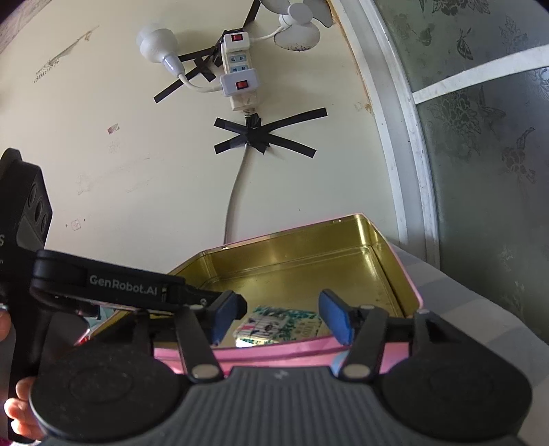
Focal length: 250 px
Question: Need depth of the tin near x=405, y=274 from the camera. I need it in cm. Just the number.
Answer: 16

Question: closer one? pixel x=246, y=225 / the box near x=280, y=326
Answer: box near x=280, y=326

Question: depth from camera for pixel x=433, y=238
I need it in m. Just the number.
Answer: 0.46

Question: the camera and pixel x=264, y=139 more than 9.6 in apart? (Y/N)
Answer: Y

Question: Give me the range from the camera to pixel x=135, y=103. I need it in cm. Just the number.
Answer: 43

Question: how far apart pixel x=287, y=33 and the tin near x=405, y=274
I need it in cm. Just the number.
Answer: 36

